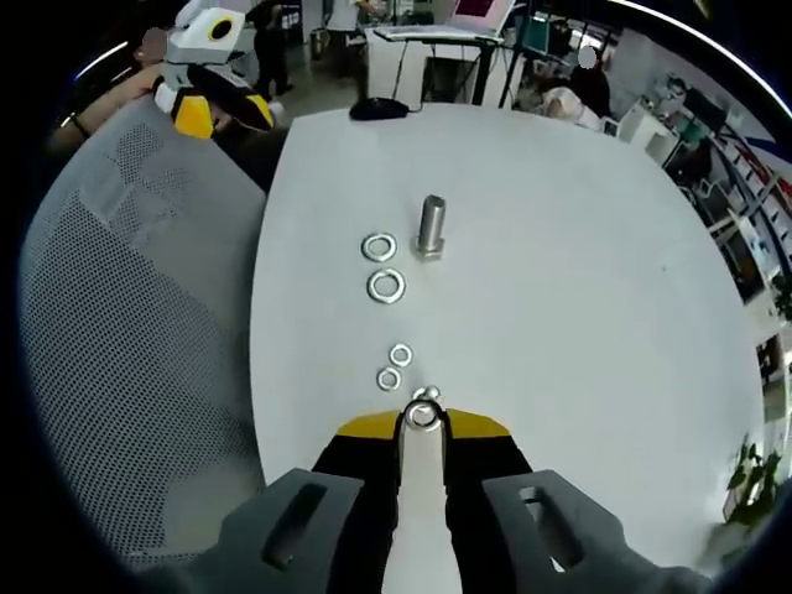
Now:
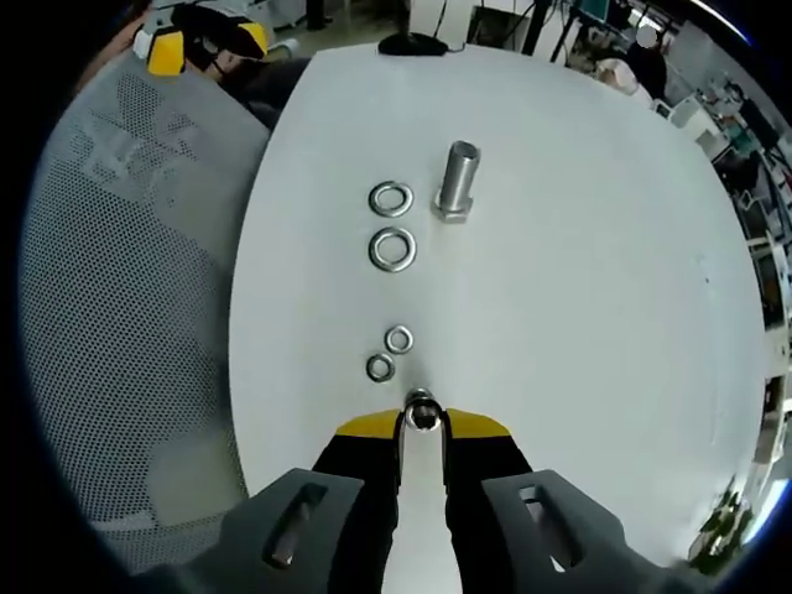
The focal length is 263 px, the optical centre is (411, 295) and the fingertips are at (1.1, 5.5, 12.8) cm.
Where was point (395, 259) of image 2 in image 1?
[388, 293]
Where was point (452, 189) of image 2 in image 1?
[427, 233]
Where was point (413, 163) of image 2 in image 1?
[393, 216]
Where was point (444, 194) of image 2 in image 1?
[422, 238]
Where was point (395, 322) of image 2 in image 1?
[395, 342]
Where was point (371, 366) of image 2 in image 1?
[380, 378]
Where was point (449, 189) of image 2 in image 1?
[425, 234]
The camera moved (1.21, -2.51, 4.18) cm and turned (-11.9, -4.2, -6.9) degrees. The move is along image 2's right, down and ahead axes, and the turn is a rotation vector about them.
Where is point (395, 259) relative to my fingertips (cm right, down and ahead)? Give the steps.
In image 1: (388, 293)
Lens distortion: small
Corrected for the turn = (388, 293) rotated by (11.9, 4.2, 6.9) degrees = (411, 236)
Parallax in y = 236 - 259 = -23 px
Pixels from centre = 236 - 295 = -59 px
Depth = (focal length * move down - pixels from centre * move ahead) / parallax = (263 * (-2.51) - (-59) * 4.18) / (-23) = (-660.13 - (-246.62)) / (-23) = -413.51 / (-23) = 18.0 cm
Right of the camera = (x - centre x) * depth / focal length = (395 - 411) * 18.0 / 263 = -1.1 cm
Down from the camera = (y - centre y) * depth / focal length = (259 - 295) * 18.0 / 263 = -2.5 cm
From the fingertips = (right, down, depth) - fingertips = (-1.1, -2.5, 18.0) - (1.1, 5.5, 12.8) = (-2.2, -8.0, 5.2) cm
Would the fingertips close on that exact spot? no
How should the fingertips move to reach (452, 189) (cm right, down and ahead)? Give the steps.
In image 1: (427, 233)
Lens distortion: too large to triangulate
Depth by eye ≈ 17.0 cm
Right of the camera ≈ 2.8 cm
Down from the camera ≈ -7.3 cm
From the fingertips = (right, down, depth) - fingertips = (2.8, -7.3, 17.0) - (1.1, 5.5, 12.8) = (1.7, -12.8, 4.2) cm
Would the fingertips close on that exact spot? no
